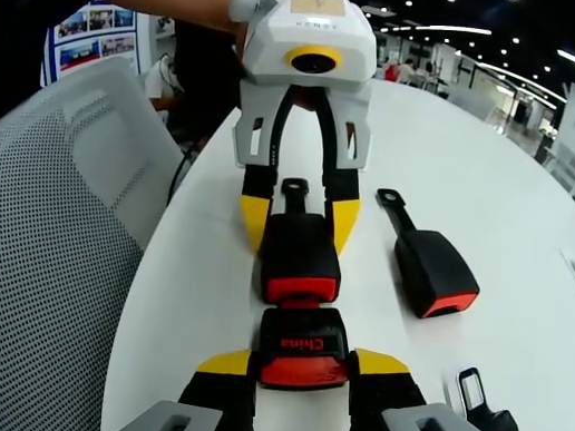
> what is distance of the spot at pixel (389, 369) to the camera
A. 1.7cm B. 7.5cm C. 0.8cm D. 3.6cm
B
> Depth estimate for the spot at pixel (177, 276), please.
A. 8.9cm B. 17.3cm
B
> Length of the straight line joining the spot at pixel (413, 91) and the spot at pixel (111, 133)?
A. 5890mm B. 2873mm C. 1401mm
C
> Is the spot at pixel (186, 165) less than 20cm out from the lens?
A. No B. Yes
A
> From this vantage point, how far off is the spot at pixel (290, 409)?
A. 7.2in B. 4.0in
B
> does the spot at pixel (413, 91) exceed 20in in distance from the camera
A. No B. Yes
B
